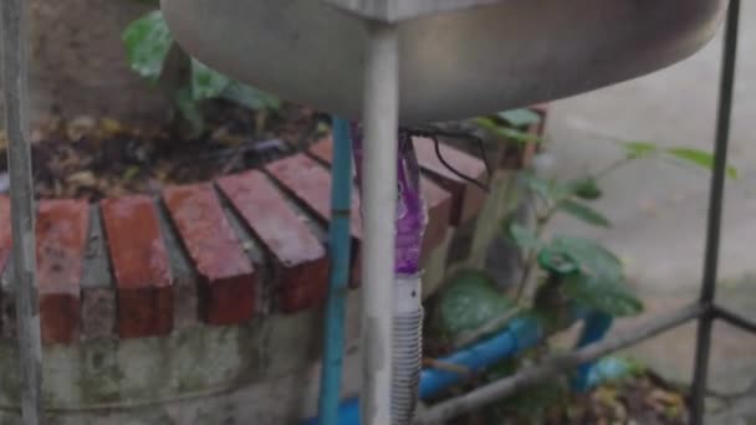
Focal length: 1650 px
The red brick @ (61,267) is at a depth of 1.8 meters.
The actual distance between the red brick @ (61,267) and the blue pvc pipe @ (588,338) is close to 0.8 meters.
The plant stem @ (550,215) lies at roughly 2.3 meters from the camera.
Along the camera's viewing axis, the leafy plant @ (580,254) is 2.1 meters out.
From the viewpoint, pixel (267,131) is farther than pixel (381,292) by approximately 0.9 meters.
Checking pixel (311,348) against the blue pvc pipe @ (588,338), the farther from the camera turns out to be the blue pvc pipe @ (588,338).
